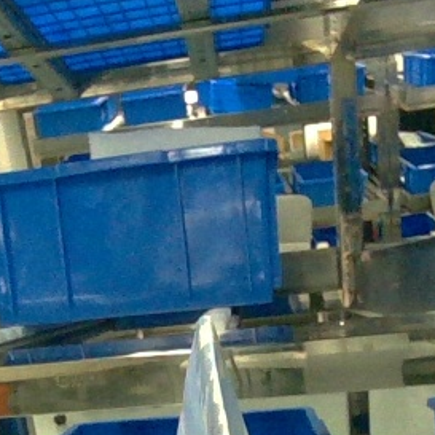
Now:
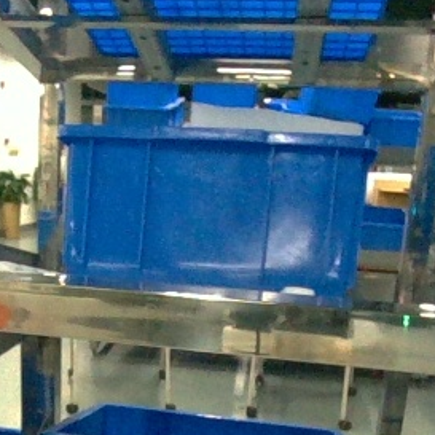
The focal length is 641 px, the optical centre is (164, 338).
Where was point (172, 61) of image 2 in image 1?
[74, 79]
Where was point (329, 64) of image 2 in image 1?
[228, 54]
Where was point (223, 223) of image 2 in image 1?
[143, 247]
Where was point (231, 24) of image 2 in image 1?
[119, 38]
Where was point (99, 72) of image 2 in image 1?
[4, 102]
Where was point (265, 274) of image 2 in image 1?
[193, 289]
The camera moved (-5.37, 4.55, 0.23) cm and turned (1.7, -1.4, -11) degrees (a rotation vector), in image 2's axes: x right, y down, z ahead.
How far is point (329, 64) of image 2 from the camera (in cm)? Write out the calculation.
Match in image 1: (228, 54)
Lens distortion: small
Corrected for the turn = (228, 54) rotated by (-1.7, 1.4, 11) degrees = (294, 94)
Shift in x = 294 − 329 = -35 px
Pixels from centre = 294 − 164 = 130 px
Depth = (focal length × move right − pixels from centre × move ahead) / shift = (641 × (-5.37) − 130 × 0.23) / (-35) = (-3442.17 − 29.9) / (-35) = -3472.07 / (-35) = 99.2 cm
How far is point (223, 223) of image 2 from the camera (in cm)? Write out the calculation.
Match in image 1: (143, 247)
Lens distortion: small
Corrected for the turn = (143, 247) rotated by (-1.7, 1.4, 11) degrees = (174, 265)
Shift in x = 174 − 223 = -49 px
Pixels from centre = 174 − 164 = 10 px
Depth = (focal length × move right − pixels from centre × move ahead) / shift = (641 × (-5.37) − 10 × 0.23) / (-49) = (-3442.17 − 2.3) / (-49) = -3444.47 / (-49) = 70.3 cm
